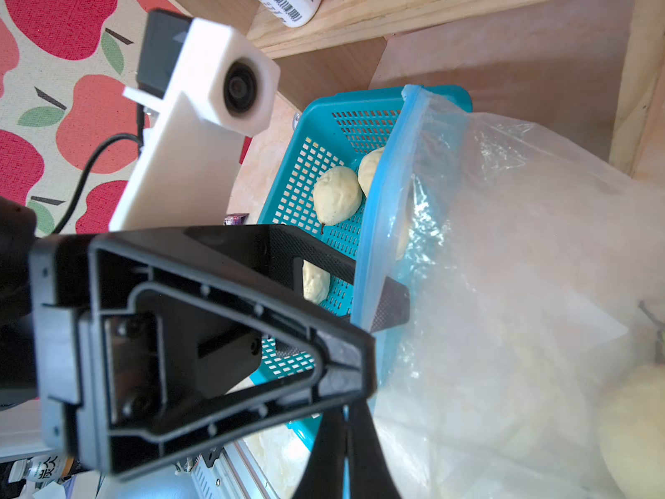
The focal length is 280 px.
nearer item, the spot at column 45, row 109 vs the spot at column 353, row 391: The spot at column 353, row 391
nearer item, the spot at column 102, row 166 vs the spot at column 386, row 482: The spot at column 386, row 482
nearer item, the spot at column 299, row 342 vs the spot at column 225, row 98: The spot at column 299, row 342
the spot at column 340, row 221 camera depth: 40.4 centimetres
